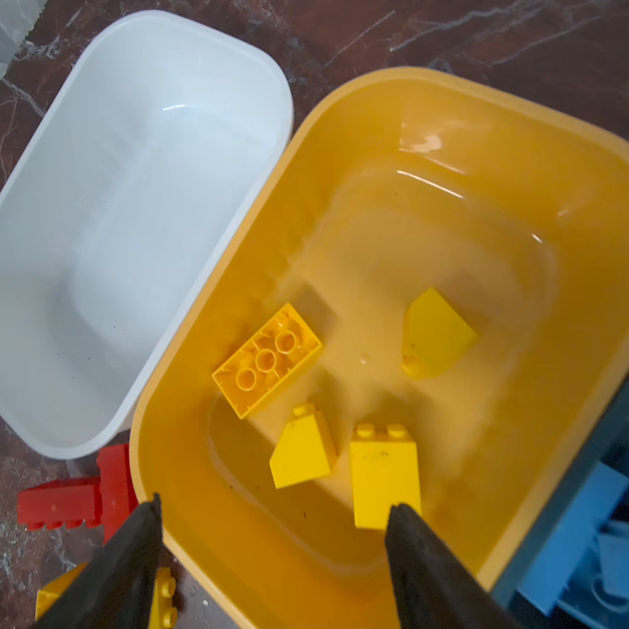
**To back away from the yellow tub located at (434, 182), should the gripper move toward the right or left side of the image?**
Left

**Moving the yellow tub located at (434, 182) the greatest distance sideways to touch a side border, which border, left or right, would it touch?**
Left

